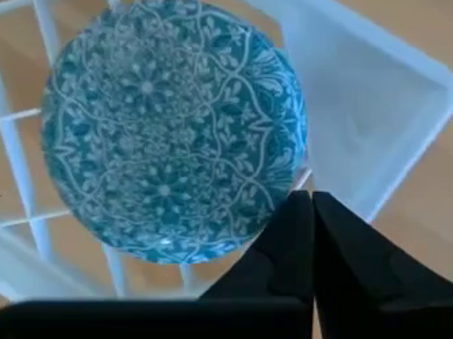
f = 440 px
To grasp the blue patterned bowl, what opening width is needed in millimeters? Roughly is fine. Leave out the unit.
62
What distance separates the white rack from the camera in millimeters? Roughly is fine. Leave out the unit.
127
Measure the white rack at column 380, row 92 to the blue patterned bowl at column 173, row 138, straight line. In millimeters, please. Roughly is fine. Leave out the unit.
61
